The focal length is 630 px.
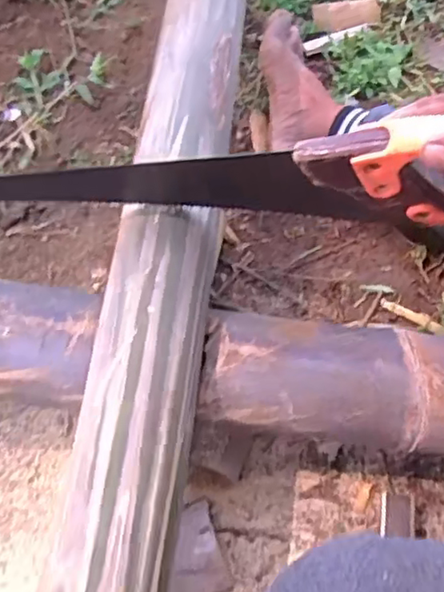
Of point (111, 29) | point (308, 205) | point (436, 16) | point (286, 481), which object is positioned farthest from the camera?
point (111, 29)

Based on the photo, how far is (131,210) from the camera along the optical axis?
0.503 meters

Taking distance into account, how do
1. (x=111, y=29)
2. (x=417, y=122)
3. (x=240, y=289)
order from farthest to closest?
(x=111, y=29) → (x=240, y=289) → (x=417, y=122)

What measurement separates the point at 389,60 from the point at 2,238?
21.88 inches

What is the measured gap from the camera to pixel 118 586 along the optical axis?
0.405 meters

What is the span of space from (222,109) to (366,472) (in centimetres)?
36.4

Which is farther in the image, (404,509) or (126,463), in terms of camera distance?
(404,509)

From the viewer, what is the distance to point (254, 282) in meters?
0.715

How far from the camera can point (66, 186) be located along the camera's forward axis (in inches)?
18.88

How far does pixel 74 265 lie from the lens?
767 millimetres

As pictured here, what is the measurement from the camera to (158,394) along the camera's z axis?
0.450m

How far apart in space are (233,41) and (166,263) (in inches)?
9.76

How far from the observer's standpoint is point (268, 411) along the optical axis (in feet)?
1.638

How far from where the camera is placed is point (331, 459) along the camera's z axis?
615mm

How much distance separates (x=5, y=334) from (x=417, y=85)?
613 mm

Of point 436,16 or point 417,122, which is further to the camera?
point 436,16

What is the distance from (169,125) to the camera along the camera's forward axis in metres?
0.524

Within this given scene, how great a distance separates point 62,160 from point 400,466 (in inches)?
22.18

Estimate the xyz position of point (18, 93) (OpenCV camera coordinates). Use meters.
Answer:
(-0.286, -0.290, 0.907)

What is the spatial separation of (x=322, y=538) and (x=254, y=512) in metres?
0.066

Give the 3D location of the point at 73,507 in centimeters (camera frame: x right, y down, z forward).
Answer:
(-9.1, 13.2, 42.6)

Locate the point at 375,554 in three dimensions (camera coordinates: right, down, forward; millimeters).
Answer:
(56, 91, 227)

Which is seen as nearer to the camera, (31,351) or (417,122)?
(417,122)
